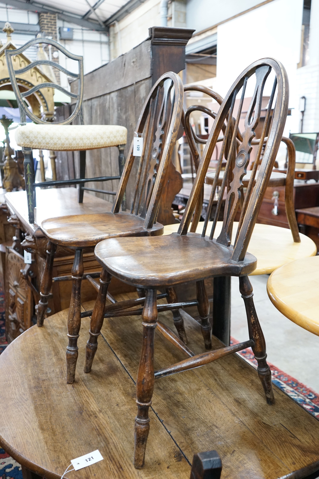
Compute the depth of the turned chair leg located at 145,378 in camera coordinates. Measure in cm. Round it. Approx. 114 centimeters
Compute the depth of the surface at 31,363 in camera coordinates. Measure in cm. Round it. Approx. 158 centimeters
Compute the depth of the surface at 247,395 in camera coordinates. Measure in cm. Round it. Approx. 140 centimeters
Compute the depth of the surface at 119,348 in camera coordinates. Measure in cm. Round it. Approx. 165 centimeters
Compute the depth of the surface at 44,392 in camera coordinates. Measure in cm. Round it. Approx. 143 centimeters
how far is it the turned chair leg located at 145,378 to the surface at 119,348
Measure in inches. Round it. Approx. 21 inches
